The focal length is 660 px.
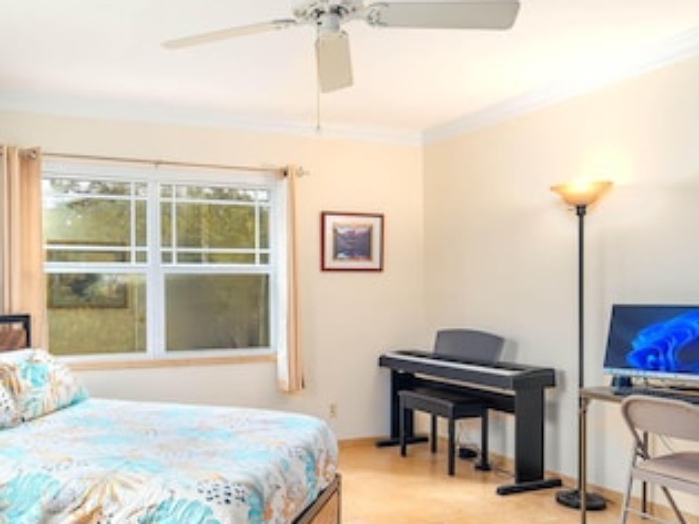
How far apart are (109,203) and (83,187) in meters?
0.21

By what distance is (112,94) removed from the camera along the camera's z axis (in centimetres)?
410

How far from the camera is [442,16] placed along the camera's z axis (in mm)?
2514

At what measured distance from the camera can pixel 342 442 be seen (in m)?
5.17

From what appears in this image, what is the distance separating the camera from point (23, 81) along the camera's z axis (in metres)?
3.73

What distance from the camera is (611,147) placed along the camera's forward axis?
4266 mm

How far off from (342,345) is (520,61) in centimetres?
235

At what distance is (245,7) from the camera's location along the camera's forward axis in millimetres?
2981

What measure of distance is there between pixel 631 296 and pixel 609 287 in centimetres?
16

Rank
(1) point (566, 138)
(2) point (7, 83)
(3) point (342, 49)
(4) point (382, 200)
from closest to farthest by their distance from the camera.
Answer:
(3) point (342, 49), (2) point (7, 83), (1) point (566, 138), (4) point (382, 200)

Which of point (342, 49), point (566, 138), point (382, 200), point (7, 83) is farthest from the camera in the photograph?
point (382, 200)

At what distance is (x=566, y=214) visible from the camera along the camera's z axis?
4.53m

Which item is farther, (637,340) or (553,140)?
(553,140)

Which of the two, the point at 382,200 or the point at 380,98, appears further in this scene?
the point at 382,200

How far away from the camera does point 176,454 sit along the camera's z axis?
246 centimetres

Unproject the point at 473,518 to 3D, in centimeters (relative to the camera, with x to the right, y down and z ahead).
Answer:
(65, 142, 375)

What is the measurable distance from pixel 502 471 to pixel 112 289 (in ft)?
9.78

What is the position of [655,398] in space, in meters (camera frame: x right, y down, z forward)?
(1.31, 0.62, 3.22)

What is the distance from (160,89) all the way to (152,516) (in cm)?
284

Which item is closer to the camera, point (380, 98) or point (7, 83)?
point (7, 83)

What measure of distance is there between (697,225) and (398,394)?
229cm

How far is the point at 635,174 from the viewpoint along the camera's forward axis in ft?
13.6

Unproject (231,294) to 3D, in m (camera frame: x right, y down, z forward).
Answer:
(-0.91, 0.25, 4.89)
